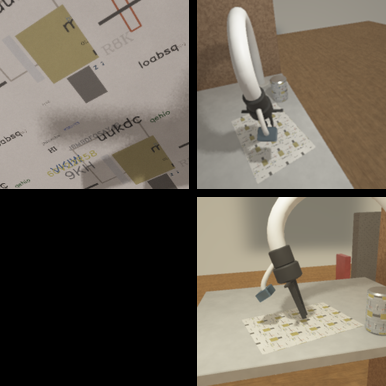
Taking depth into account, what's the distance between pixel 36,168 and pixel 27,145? 12 mm.
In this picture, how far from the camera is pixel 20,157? 118 mm.
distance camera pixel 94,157 123 mm.
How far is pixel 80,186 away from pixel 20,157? 28 mm.
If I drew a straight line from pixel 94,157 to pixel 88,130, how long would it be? 13 mm.
